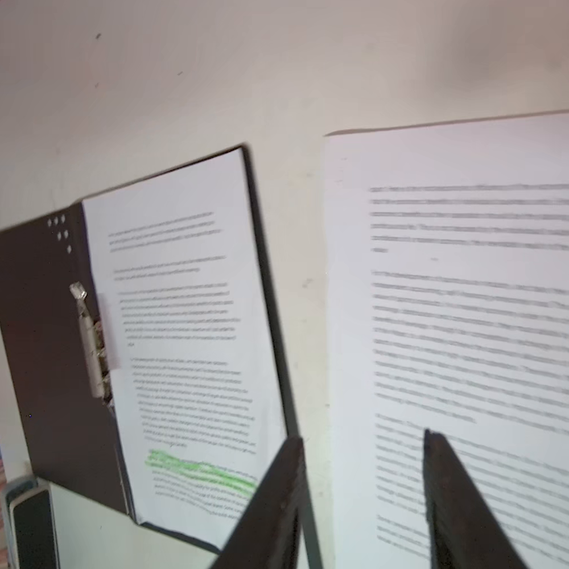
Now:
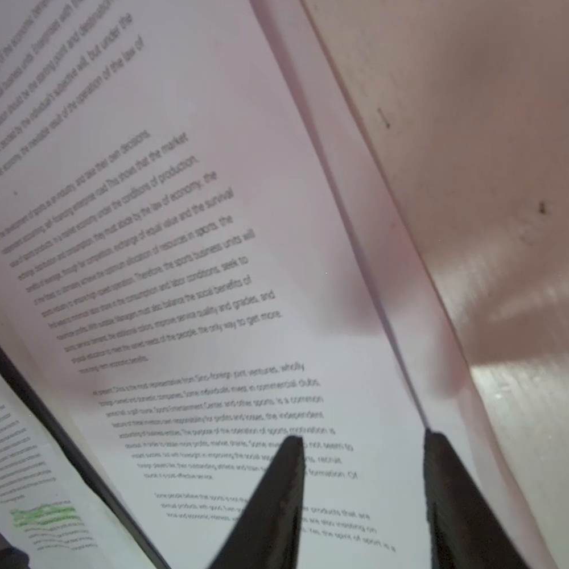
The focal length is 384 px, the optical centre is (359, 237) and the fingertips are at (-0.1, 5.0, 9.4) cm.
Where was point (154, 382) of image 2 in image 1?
[465, 440]
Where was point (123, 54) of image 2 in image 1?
out of view
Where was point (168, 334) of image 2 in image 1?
[520, 417]
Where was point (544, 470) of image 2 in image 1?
out of view
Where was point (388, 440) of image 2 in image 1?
out of view
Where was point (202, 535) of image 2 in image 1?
[405, 568]
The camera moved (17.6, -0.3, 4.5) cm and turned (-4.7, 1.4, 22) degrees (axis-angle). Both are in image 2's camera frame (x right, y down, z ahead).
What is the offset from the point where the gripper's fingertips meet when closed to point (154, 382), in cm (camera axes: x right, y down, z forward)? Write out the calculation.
In image 1: (465, 440)
Lens distortion: small
Corrected for the turn = (465, 440) rotated by (4.7, -1.4, -22) degrees = (511, 351)
Parallax in x = 511 - 154 = 357 px
Pixels from centre = 511 - 359 = 152 px
Depth = (focal length * move right - pixels from centre * move ahead) / parallax = (384 * 17.6 - 152 * 4.5) / 357 = (6758.4 - 684) / 357 = 6074.4 / 357 = 17.0 cm
Right of the camera ~ -9.1 cm
Down from the camera ~ 6.0 cm
From the fingertips = (right, down, depth) - fingertips = (-9.1, 6.0, 17.0) - (-0.1, 5.0, 9.4) = (-9.0, 1.0, 7.6) cm
Between the fingers? no
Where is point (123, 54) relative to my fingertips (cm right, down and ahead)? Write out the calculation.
In image 1: out of view, so can't triangulate
Depth ~ 11.1 cm
Right of the camera ~ -6.8 cm
Down from the camera ~ -5.0 cm
From the fingertips = (right, down, depth) - fingertips = (-6.8, -5.0, 11.1) - (-0.1, 5.0, 9.4) = (-6.7, -10.0, 1.7) cm
Between the fingers? no
